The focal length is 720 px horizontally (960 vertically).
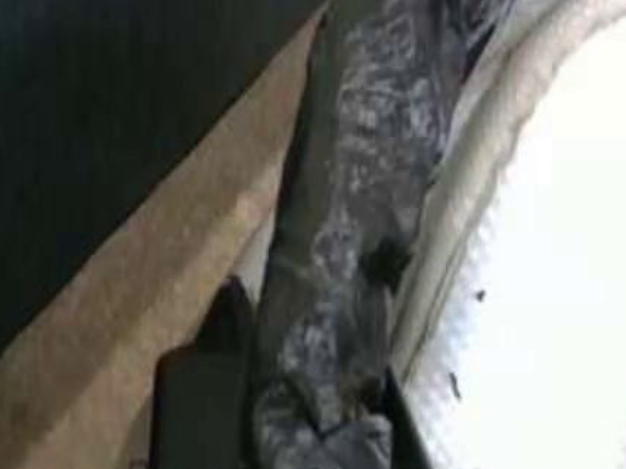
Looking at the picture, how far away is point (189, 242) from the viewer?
514 mm

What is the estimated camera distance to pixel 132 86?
225mm

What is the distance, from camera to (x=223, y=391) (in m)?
0.12

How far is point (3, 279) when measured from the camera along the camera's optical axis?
8.27 inches

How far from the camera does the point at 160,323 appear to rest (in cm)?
47.2

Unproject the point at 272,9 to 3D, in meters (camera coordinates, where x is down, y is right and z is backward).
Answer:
(-0.069, -0.018, -0.309)

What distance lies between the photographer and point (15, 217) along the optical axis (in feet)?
0.65

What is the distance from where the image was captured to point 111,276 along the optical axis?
472mm

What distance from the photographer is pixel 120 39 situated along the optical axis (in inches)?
8.08

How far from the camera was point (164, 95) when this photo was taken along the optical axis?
0.824 ft

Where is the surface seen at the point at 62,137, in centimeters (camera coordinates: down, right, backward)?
(-2.1, -7.2, -20.3)
